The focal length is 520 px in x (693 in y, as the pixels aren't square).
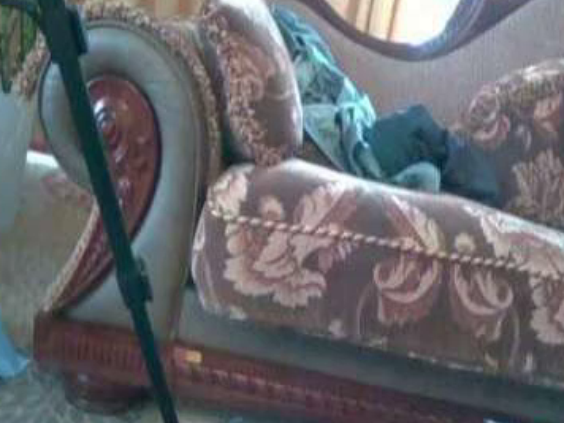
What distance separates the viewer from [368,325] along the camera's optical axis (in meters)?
0.976

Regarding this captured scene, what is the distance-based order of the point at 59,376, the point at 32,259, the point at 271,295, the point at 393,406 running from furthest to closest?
1. the point at 32,259
2. the point at 59,376
3. the point at 393,406
4. the point at 271,295

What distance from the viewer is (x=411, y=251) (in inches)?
38.39

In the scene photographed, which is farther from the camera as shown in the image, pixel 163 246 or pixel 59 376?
pixel 59 376

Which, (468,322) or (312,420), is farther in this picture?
(312,420)

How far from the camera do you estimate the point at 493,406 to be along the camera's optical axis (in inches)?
42.70

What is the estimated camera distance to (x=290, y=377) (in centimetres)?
108.1

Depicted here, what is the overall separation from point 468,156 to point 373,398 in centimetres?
65.7

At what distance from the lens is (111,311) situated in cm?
106.1

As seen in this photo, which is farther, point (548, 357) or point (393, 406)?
point (393, 406)

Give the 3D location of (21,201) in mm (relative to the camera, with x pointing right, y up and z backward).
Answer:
(-911, 19, -1930)

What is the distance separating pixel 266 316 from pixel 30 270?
88.6 centimetres

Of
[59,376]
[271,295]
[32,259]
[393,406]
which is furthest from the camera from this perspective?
[32,259]

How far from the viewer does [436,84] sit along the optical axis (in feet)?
6.025

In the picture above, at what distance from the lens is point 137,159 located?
3.296 ft

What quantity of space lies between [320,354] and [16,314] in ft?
2.607

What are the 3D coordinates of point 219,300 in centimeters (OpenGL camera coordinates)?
(-11.5, -12.7, -98.4)

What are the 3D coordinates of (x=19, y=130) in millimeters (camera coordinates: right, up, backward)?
(-801, 182, -1702)

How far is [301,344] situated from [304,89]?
669 mm

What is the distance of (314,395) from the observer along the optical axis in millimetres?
1082

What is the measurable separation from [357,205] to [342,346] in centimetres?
22.9

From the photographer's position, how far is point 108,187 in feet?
1.913

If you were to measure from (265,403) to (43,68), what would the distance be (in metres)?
0.632
